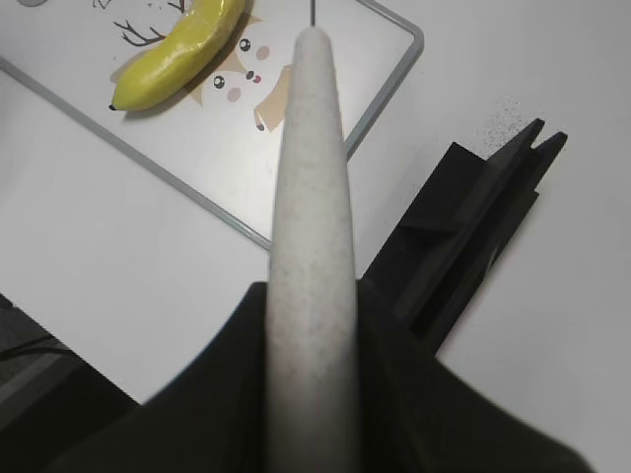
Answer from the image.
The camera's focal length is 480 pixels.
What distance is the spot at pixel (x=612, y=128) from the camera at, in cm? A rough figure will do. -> Roughly 38 cm
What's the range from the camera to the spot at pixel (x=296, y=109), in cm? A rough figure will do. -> Roughly 13 cm
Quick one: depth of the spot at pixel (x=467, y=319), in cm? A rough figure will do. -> Roughly 38 cm
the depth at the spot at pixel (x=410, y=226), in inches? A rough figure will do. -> Roughly 14 in
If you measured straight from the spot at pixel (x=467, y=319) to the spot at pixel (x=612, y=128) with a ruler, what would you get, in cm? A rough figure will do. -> Roughly 19 cm
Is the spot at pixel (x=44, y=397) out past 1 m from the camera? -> No
